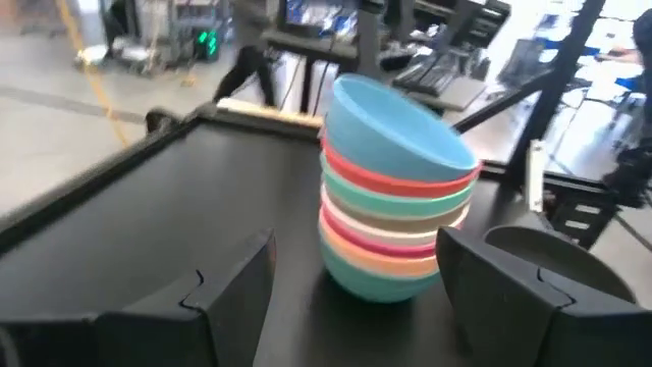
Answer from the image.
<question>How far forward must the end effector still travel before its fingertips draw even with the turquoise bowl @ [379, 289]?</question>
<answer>18.2 cm</answer>
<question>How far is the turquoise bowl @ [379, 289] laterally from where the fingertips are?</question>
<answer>Right: 4.1 cm</answer>
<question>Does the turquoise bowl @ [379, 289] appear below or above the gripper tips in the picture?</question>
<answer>Below</answer>
